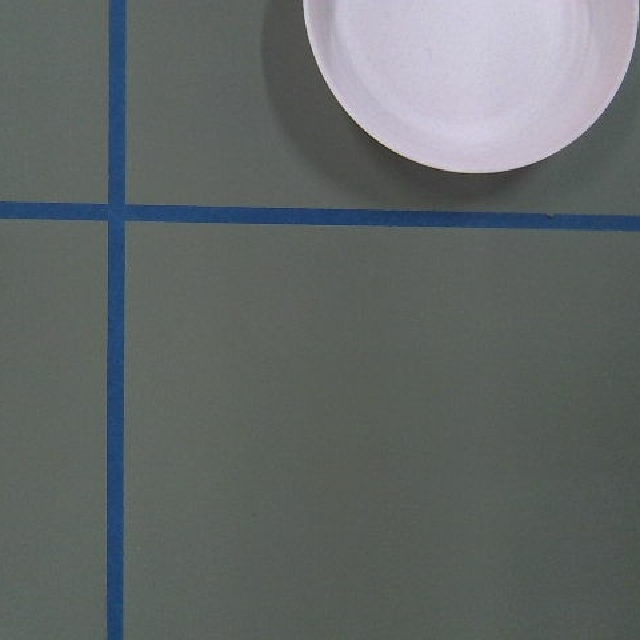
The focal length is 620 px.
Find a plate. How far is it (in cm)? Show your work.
Location: (467, 86)
Edge pixels: (328, 86), (619, 86)
Size in pixels = 619 - 328 = 291 px
Actual size: about 17.2 cm
Distance = focal length * actual size / size in pixels = 620 * 17.2 / 291 = 36.6 cm
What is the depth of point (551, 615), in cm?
39.7
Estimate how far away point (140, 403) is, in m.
0.37
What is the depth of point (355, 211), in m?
0.38
